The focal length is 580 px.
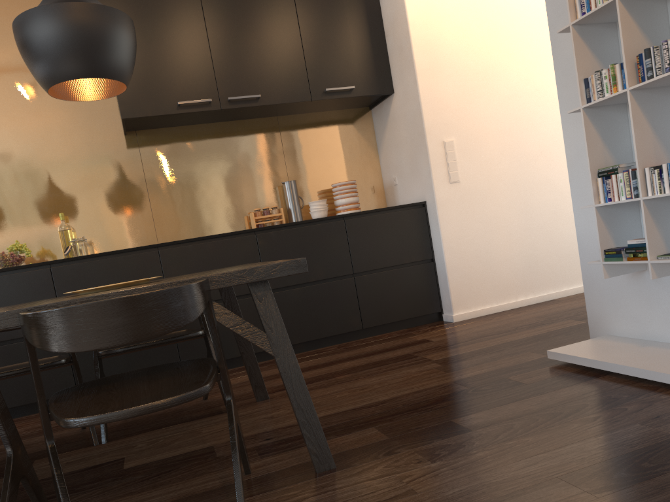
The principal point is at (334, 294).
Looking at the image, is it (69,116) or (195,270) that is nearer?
(195,270)

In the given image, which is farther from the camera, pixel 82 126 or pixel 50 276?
pixel 82 126

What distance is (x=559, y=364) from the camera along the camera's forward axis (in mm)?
2593

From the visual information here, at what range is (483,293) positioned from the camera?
420 centimetres

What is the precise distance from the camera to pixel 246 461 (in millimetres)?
1896

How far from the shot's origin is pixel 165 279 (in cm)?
234

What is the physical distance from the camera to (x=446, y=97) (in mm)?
4056

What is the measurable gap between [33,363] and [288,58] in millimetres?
3179

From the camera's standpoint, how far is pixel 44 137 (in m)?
4.05

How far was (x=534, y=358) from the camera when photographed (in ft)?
9.08

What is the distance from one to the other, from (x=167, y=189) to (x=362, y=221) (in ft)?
4.89

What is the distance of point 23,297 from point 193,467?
1973 millimetres

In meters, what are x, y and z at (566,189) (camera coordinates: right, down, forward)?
(1.76, -0.80, 4.39)

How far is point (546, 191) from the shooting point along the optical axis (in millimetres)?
4337

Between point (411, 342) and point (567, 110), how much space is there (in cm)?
162

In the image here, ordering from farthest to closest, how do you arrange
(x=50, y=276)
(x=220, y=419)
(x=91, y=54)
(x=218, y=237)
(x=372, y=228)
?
(x=372, y=228) → (x=218, y=237) → (x=50, y=276) → (x=220, y=419) → (x=91, y=54)

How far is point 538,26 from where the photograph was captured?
4.27 metres

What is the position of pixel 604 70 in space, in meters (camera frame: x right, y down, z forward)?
(1.03, -0.85, 2.21)

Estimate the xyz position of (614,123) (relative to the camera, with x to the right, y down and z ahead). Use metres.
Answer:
(1.15, -0.70, 2.37)

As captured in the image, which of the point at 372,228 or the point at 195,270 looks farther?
the point at 372,228

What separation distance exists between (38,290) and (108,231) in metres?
0.88

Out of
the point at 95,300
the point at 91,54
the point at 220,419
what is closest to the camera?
the point at 95,300

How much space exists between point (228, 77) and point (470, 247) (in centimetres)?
206
